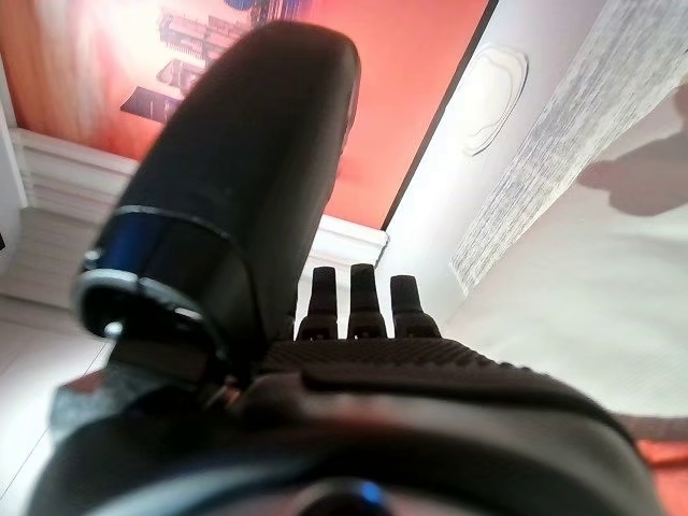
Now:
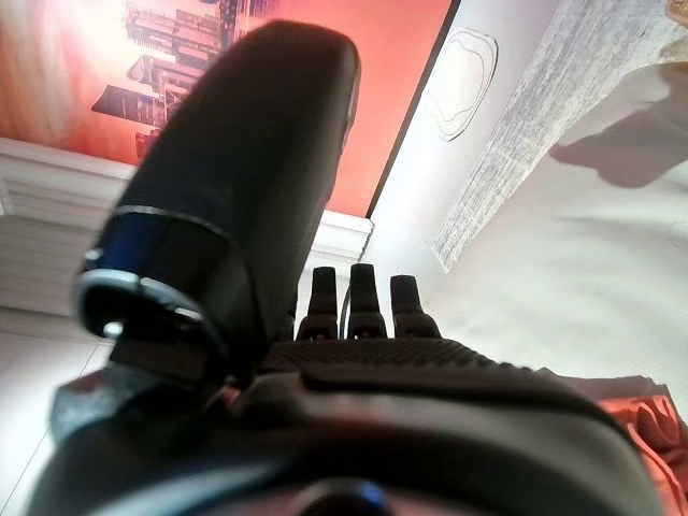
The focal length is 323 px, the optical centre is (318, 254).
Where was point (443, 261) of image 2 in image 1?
[461, 278]
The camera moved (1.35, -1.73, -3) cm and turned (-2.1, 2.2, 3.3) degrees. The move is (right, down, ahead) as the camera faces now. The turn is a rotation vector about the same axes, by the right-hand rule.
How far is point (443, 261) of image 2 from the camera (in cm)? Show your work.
Match in image 1: (461, 278)
Lens distortion: small
Corrected for the turn = (461, 278) rotated by (2.1, -2.2, -3.3) degrees = (447, 258)
Parallax in x = 447 - 443 = 4 px, too small to triangulate
Estimated depth ≈ 186.2 cm
